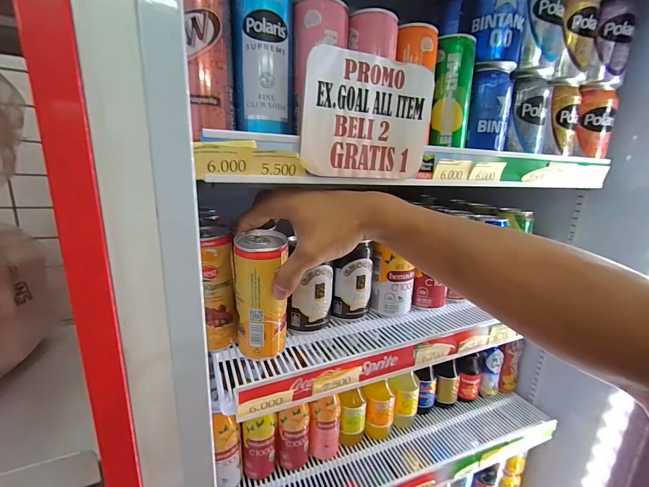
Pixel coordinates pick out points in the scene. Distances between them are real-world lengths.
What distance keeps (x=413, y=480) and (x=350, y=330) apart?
256mm

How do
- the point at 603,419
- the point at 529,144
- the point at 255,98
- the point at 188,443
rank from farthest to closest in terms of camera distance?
the point at 603,419 > the point at 529,144 > the point at 255,98 > the point at 188,443

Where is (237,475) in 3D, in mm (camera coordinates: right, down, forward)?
(-121, 325, 427)

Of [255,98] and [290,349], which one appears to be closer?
[255,98]

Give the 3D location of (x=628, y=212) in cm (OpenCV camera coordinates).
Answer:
(47.5, -4.9, 47.9)

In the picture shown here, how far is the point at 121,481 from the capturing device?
7.41 inches

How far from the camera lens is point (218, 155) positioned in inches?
9.82

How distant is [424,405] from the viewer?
564 mm

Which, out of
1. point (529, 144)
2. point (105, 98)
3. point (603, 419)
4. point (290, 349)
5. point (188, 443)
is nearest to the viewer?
point (105, 98)

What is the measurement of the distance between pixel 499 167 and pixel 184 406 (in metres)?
0.396

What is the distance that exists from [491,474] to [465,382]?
0.596ft

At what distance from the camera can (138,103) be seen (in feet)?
0.482

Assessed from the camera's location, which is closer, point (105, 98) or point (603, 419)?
point (105, 98)

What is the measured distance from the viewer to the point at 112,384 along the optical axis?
0.171 m

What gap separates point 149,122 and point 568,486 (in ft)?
2.856

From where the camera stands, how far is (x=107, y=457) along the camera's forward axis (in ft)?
0.595

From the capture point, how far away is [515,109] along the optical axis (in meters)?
0.396

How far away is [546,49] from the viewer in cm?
37.5

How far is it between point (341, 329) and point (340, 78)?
11.44 inches

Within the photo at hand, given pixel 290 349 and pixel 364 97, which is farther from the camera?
pixel 290 349

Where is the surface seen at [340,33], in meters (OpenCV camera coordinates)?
(0.014, -0.189, 0.277)

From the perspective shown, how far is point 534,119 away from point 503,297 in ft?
0.918

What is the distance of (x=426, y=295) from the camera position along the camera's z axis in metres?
0.451
